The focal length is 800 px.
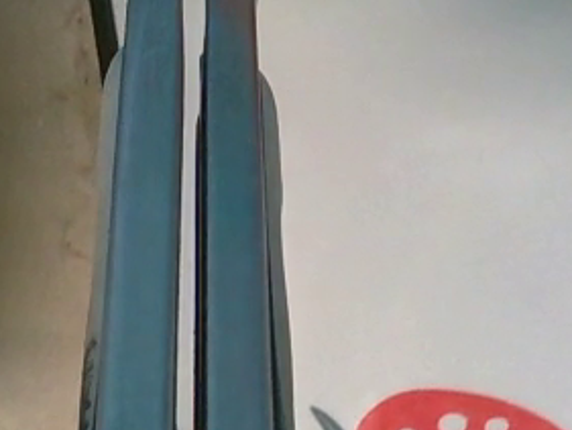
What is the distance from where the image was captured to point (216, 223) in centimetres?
8.8

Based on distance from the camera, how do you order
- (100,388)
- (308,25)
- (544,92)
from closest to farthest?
1. (100,388)
2. (544,92)
3. (308,25)

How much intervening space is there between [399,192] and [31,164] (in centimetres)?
11.7

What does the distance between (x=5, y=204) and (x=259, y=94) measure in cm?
16.7

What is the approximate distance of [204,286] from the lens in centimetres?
8.5

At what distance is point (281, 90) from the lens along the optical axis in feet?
0.582

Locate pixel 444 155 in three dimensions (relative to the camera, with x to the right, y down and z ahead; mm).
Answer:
(31, -12, 163)

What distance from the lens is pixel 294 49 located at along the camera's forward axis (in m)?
0.174

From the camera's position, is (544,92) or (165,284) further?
(544,92)

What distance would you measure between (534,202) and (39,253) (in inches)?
5.75

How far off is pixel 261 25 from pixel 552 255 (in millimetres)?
76

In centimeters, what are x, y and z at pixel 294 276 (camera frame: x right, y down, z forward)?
(0.1, 1.4, 18.5)

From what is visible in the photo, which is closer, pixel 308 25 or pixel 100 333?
pixel 100 333

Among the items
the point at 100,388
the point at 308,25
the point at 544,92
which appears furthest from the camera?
the point at 308,25

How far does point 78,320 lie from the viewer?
233 millimetres

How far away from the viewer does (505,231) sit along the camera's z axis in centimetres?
15.9

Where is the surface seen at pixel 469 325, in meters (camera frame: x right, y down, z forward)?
(0.036, 0.022, 0.167)

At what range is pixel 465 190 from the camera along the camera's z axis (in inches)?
6.37

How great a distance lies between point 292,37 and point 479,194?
51 millimetres

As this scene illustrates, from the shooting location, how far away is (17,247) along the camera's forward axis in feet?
0.794

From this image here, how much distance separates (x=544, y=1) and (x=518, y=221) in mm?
40

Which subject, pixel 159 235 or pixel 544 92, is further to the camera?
pixel 544 92

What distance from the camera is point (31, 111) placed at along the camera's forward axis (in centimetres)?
22.6
